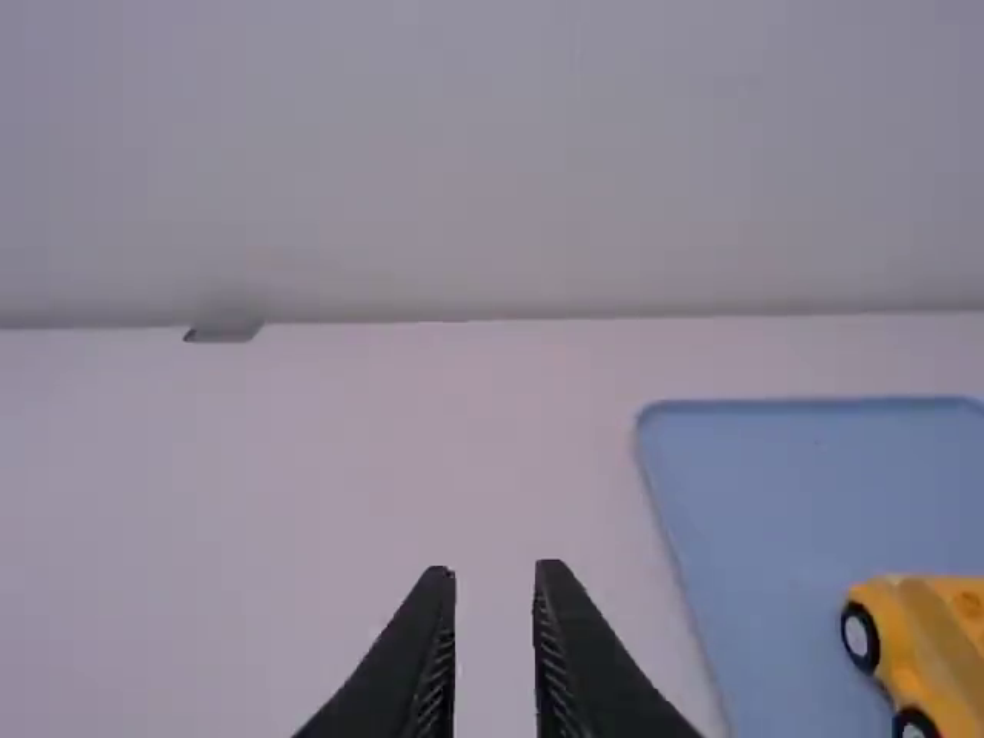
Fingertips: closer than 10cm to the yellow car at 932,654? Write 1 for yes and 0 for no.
0

